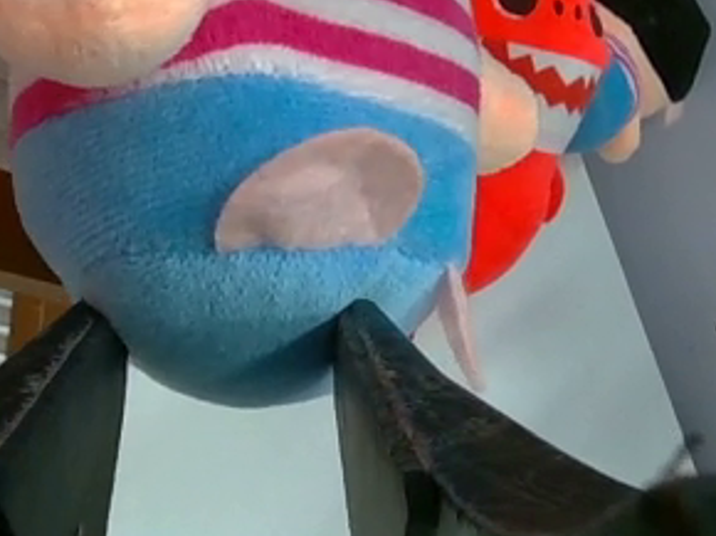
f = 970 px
- quick check: pixel (80,45) or pixel (598,322) closer to cam?
- pixel (80,45)
- What is the distance between the camera and pixel (616,62)?
- 23.4 in
- Could you estimate how far pixel (48,164) is from the camera?
- 4.7 in
- Can you tell how far pixel (213,532) is from the camera?
- 15.4 in
